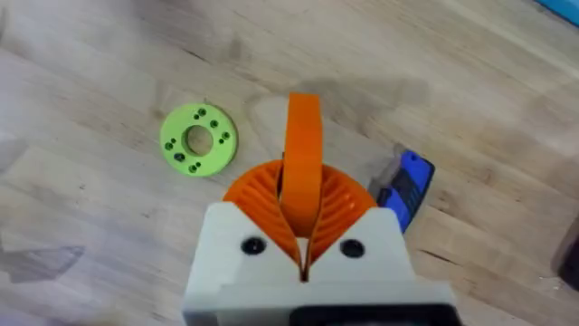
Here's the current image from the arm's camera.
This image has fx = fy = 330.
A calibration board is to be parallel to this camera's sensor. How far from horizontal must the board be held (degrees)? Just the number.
10

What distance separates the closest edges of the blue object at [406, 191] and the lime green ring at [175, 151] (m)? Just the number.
0.183

